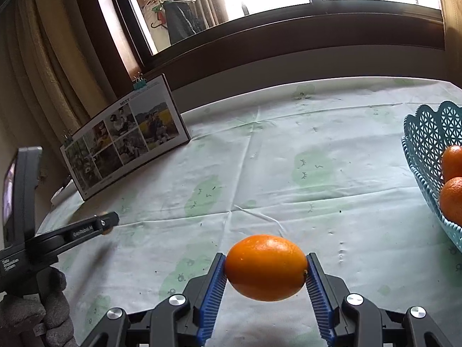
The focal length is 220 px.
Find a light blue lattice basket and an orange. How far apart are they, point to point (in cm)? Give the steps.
Light blue lattice basket: pixel (426, 134), depth ≈ 15.4 cm
Orange: pixel (265, 267), depth ≈ 10.0 cm
Gap across the image ≈ 17.9 cm
Depth gap = 15.4 - 10.0 = 5.4 cm
Straight-line distance = √(gap across the image² + depth gap²) = √(17.9² + 5.4²) = 18.7 cm
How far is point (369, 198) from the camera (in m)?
0.173
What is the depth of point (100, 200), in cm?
33.7
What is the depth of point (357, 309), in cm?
6.8
